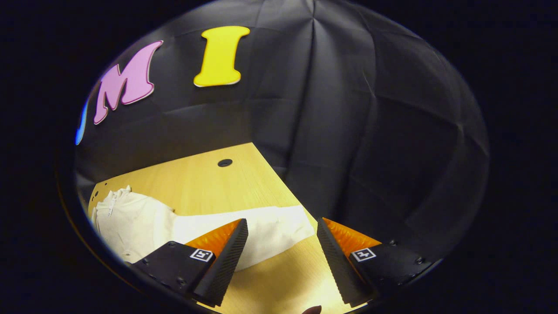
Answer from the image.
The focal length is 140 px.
As far as I can tell, the spot at pixel [298, 264] is 0.160m from the camera.
The distance from the camera to the spot at pixel [192, 192] comes out to 0.318m.
Taking depth into account, the spot at pixel [272, 123] and the spot at pixel [307, 115] are 0.156m apart.
